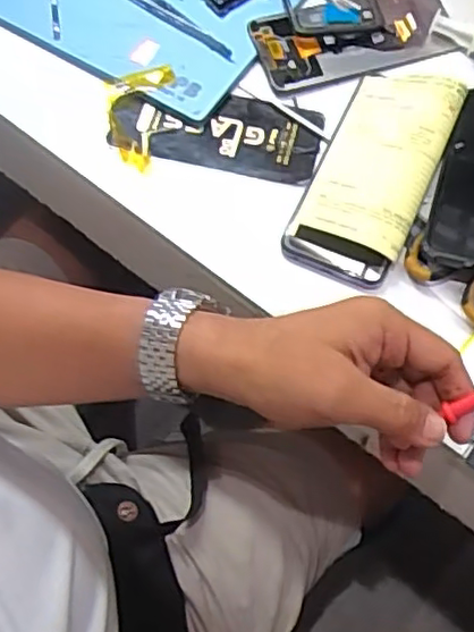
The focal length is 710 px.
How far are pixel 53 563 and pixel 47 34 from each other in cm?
41.1

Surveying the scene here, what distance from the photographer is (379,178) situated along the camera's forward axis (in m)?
0.481

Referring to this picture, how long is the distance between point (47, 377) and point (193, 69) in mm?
277

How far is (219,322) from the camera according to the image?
0.388 metres

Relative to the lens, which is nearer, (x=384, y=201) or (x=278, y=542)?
(x=384, y=201)

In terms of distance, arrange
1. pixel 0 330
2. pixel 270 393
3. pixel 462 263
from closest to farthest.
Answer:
pixel 270 393 → pixel 0 330 → pixel 462 263

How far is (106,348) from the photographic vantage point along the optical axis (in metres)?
0.396

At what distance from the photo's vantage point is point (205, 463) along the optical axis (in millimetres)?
617

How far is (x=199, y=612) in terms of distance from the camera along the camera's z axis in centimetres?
53.8

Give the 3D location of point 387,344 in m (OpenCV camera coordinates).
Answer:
(0.076, 0.014, 0.356)

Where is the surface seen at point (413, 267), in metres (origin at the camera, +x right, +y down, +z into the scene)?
(0.119, -0.033, 0.474)

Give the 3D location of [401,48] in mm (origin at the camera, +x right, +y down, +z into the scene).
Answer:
(131, -212, 561)

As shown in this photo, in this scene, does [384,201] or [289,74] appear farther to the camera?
[289,74]

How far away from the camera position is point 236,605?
56.4cm

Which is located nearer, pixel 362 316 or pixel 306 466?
pixel 362 316

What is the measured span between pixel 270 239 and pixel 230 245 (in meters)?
0.037

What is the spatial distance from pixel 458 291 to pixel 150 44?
1.016ft

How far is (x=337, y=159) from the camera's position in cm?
49.8

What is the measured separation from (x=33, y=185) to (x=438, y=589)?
0.849 meters

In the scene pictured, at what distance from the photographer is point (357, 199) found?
18.82 inches

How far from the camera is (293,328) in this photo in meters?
0.369

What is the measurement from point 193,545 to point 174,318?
262 millimetres

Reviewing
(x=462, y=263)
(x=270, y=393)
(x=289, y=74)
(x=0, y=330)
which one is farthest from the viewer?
(x=289, y=74)
